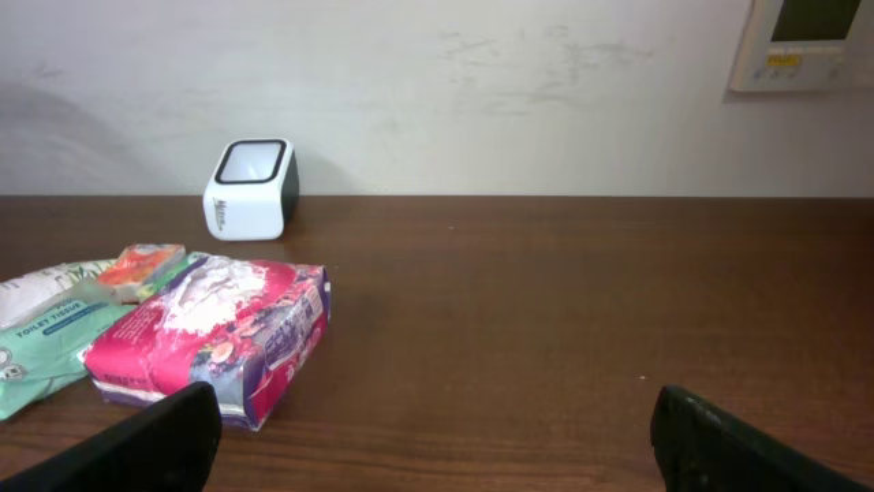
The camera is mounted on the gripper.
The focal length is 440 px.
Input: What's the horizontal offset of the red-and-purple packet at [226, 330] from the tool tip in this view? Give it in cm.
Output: Left 13.9 cm.
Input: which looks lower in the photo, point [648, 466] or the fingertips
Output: Point [648, 466].
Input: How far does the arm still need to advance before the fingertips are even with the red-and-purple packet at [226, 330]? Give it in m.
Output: 0.170 m.
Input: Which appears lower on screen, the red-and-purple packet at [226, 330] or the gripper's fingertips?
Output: The gripper's fingertips.
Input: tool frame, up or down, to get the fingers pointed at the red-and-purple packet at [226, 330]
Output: Down.
